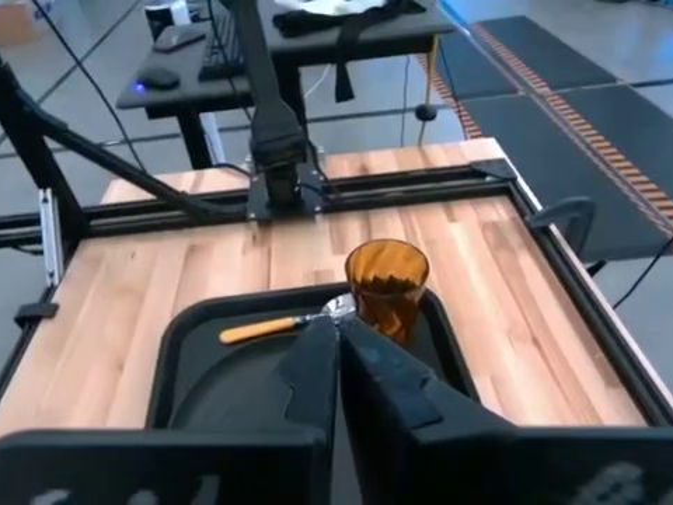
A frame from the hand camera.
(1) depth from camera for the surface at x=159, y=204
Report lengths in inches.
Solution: Maybe 31.2 in.
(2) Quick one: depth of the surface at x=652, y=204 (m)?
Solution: It's 2.182 m away.
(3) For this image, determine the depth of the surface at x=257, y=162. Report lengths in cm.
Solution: Around 68.0 cm.
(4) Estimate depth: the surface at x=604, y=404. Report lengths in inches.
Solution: I'd say 19.5 in.
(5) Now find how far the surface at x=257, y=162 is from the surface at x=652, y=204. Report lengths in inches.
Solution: It's about 84.9 in.
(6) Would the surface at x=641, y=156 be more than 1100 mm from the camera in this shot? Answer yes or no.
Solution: Yes
